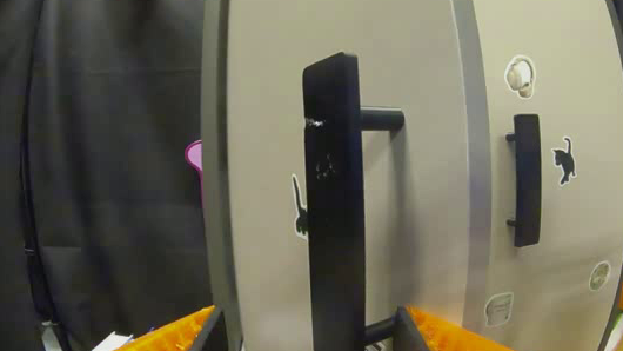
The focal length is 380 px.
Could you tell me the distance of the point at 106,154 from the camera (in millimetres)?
631

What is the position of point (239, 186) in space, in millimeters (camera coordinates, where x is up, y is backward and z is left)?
(-11, -315, 61)

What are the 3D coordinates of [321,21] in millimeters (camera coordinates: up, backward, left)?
(98, -195, -6)

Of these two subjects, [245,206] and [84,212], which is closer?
[245,206]

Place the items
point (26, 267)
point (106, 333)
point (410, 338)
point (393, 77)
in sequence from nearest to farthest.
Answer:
1. point (410, 338)
2. point (393, 77)
3. point (26, 267)
4. point (106, 333)

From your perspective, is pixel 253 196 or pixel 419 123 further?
pixel 253 196

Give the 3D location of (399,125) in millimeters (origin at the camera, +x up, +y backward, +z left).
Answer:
(23, -147, -35)

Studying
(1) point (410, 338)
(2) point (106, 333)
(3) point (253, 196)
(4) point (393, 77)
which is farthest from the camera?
(2) point (106, 333)

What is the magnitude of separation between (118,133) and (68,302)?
0.393 m

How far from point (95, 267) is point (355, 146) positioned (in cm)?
69.3

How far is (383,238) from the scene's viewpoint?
0.161 meters

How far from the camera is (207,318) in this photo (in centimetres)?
13.7

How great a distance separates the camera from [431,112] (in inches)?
5.23

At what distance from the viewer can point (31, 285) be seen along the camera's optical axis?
0.539 metres

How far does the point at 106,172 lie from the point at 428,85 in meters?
0.661

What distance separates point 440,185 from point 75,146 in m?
0.690

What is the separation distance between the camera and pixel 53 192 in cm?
58.0

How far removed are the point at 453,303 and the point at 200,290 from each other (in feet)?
2.114

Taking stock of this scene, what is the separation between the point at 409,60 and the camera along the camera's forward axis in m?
0.140

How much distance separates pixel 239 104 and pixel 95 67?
0.499m

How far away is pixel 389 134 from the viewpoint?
0.155 metres

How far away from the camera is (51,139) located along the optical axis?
57.5 centimetres

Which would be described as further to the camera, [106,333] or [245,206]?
[106,333]
